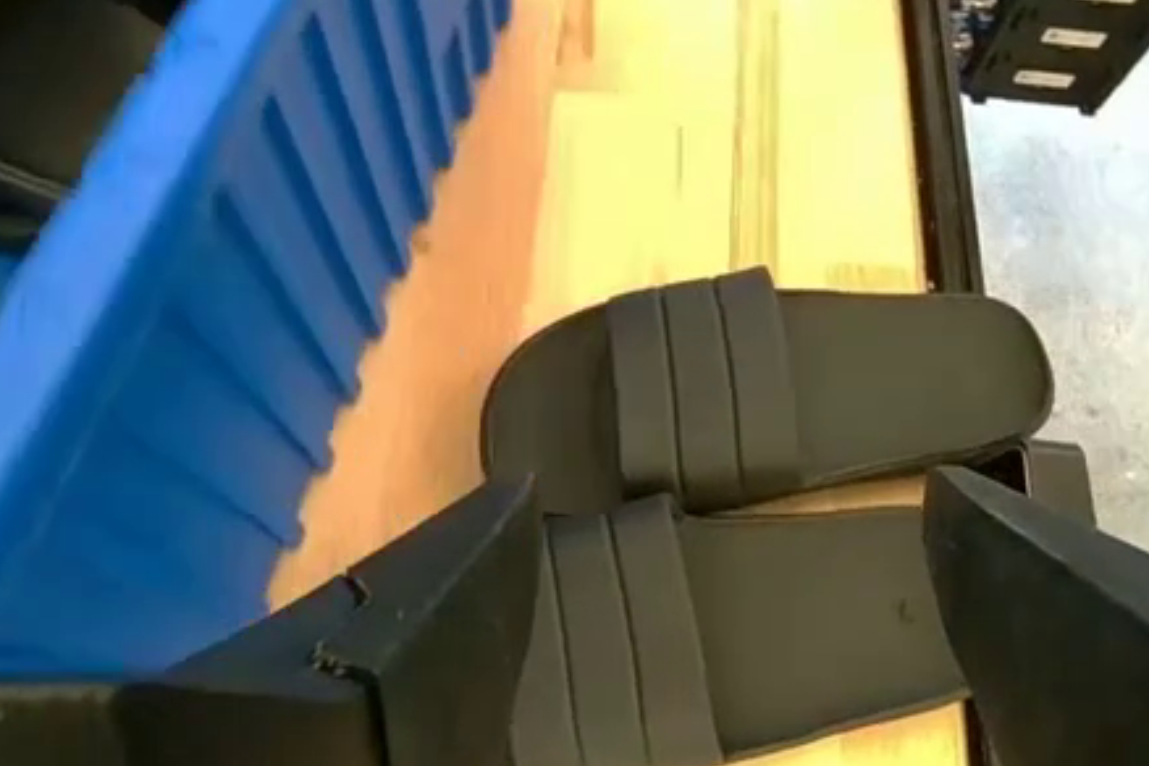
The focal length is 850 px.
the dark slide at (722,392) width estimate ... 9 cm
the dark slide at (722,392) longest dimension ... 23 cm
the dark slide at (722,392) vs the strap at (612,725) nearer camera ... the strap
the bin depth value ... 17 cm
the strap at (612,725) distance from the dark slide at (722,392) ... 12 cm
